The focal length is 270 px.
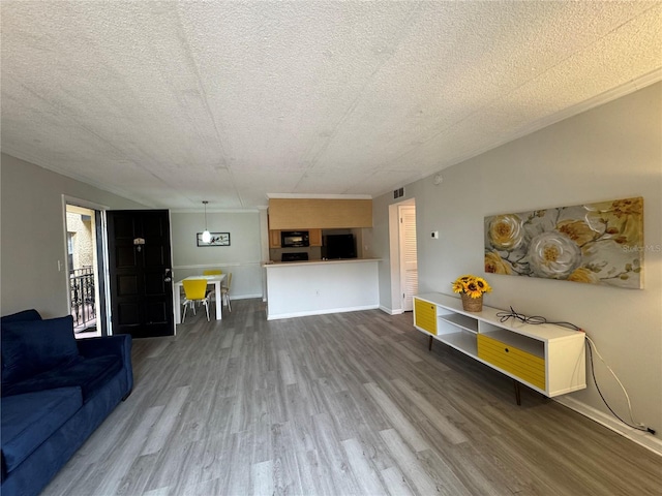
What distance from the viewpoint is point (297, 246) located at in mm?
6254

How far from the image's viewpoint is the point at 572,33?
4.28 feet

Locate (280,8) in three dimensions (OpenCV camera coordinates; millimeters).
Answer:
(-209, -997, 1108)

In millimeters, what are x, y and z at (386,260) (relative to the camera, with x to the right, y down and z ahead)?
(1109, 259, 5336)

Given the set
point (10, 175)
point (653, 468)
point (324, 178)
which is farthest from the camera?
point (324, 178)

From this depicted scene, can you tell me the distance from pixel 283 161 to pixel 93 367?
267cm

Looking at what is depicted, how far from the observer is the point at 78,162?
9.93 ft

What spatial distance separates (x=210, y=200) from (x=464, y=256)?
516cm

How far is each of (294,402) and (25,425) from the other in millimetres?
1728

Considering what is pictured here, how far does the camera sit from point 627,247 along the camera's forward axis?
1804 mm

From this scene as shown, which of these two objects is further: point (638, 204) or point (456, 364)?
point (456, 364)

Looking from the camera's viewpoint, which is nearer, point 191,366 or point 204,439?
point 204,439

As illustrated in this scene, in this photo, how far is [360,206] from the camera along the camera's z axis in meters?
5.72

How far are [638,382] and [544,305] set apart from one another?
2.38ft

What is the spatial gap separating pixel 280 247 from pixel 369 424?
181 inches

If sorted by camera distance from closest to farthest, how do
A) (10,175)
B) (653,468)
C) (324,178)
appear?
(653,468) → (10,175) → (324,178)

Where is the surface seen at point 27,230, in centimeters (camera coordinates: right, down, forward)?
(-315, -18, 276)

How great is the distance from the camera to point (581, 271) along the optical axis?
2.06m

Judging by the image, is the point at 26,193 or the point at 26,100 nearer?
the point at 26,100

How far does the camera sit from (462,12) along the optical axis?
1.17 m

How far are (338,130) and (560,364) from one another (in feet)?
8.36

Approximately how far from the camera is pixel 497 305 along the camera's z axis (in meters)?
2.88

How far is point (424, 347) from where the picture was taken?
358 centimetres
